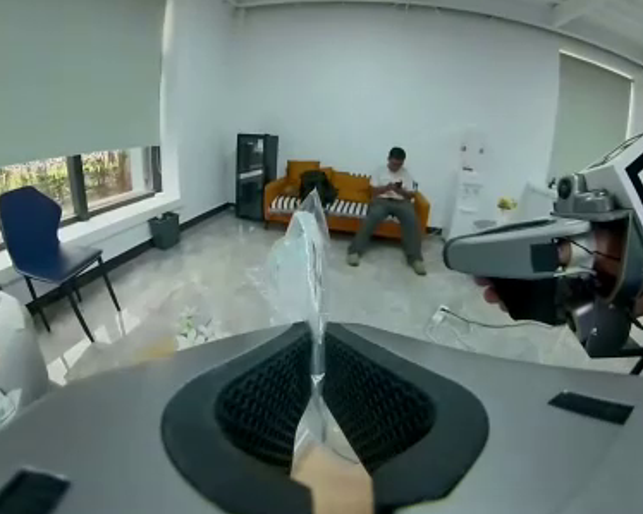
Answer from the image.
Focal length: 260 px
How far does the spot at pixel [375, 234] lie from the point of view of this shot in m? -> I'd say 3.07m.
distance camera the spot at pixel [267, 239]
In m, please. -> Looks like 2.77m.
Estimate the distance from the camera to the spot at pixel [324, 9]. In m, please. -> It's 2.27m away.
